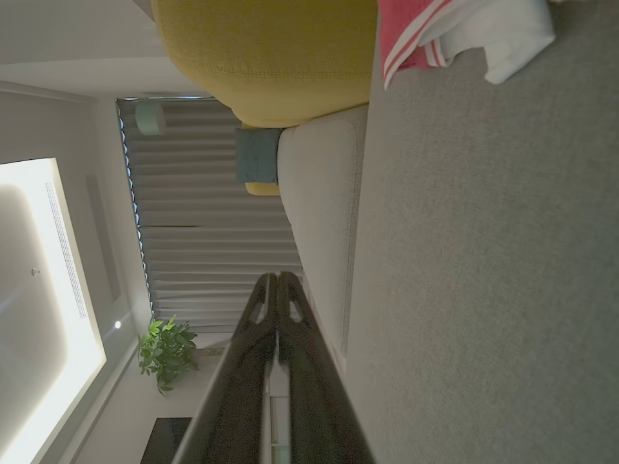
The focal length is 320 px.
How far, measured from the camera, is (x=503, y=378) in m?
0.165

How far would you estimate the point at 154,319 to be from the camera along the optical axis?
412.3cm

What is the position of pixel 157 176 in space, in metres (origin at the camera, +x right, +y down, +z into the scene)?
(-1.804, -0.667, 3.667)

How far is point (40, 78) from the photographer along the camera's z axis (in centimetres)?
197.7

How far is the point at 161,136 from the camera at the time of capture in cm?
357.0

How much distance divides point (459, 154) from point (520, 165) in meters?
0.046

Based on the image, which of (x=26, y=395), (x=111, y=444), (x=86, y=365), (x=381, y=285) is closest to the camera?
(x=381, y=285)

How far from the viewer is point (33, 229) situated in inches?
98.22

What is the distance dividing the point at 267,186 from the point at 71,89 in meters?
1.858

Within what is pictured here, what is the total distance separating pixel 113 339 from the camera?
3.606 metres

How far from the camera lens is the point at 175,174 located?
3687mm

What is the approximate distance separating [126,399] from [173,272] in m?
1.577

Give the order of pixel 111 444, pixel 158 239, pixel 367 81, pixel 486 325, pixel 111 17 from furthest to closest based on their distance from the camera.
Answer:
pixel 158 239 → pixel 111 444 → pixel 111 17 → pixel 367 81 → pixel 486 325

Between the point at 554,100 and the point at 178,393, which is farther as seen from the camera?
the point at 178,393

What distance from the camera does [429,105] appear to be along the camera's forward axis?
23.8cm

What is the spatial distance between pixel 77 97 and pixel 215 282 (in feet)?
8.267

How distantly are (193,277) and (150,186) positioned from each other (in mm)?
1261

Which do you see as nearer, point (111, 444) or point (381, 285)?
point (381, 285)

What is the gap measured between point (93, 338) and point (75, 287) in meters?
0.662

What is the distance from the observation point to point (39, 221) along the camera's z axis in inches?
100.69

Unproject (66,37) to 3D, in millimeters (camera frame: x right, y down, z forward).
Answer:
(-1246, -1009, 1548)

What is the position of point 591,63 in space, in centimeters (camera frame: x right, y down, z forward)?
(10.4, -6.2, 12.8)
